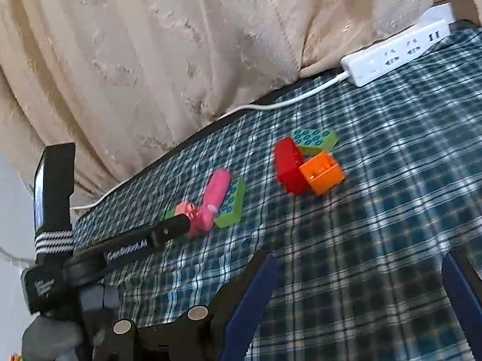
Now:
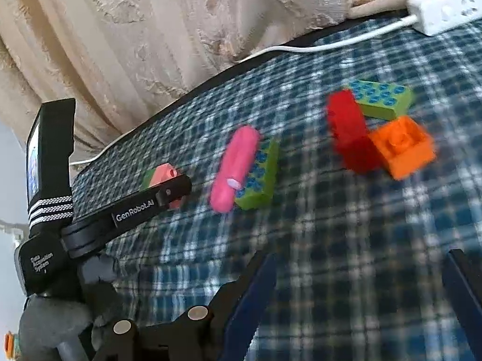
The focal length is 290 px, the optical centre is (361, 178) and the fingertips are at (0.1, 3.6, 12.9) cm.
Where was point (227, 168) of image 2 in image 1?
[208, 199]
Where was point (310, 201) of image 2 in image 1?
[264, 216]
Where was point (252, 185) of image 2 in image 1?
[226, 209]
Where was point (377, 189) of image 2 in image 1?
[307, 203]
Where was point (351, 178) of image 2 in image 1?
[291, 198]
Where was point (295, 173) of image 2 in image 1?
[256, 199]
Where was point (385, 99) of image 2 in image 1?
[315, 141]
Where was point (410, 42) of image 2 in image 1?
[345, 94]
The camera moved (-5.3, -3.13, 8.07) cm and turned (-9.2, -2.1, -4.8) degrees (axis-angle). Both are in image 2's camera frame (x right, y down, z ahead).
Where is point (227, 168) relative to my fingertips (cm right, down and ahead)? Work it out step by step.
Same point in image 1: (208, 199)
Lens distortion: large, but it has little effect on this depth
Without the rotation = (208, 199) rotated by (9.2, 2.1, 4.8) degrees = (221, 140)
Disparity in y = 140 - 168 = -28 px
Pixels from centre = 140 - 178 = -38 px
Depth = (focal length * move down - pixels from centre * move ahead) / disparity = (290 * (-3.13) - (-38) * 8.07) / (-28) = (-907.7 - (-306.66)) / (-28) = -601.04 / (-28) = 21.5 cm
Right of the camera ~ -10.7 cm
Down from the camera ~ -0.8 cm
Offset = (right, down, depth) - fingertips = (-10.7, -0.8, 21.5) - (0.1, 3.6, 12.9) = (-10.8, -4.4, 8.6) cm
If I closed now, would that point be between the fingertips? no
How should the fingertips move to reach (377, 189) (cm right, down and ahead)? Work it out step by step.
Same point in image 1: (307, 203)
Lens distortion: small
Without the rotation = (307, 203) rotated by (9.2, 2.1, 4.8) degrees = (318, 152)
Disparity in x = 318 - 377 = -59 px
Pixels from centre = 318 - 361 = -43 px
Depth = (focal length * move right - pixels from centre * move ahead) / disparity = (290 * (-5.3) - (-43) * 8.07) / (-59) = (-1537 - (-347.01)) / (-59) = -1189.99 / (-59) = 20.2 cm
Right of the camera = (x - centre x) * depth / focal length = (377 - 361) * 20.2 / 290 = 1.1 cm
Down from the camera = (y - centre y) * depth / focal length = (189 - 178) * 20.2 / 290 = 0.8 cm
Offset = (right, down, depth) - fingertips = (1.1, 0.8, 20.2) - (0.1, 3.6, 12.9) = (1.0, -2.8, 7.3) cm
If I closed now, would that point be between the fingertips? no
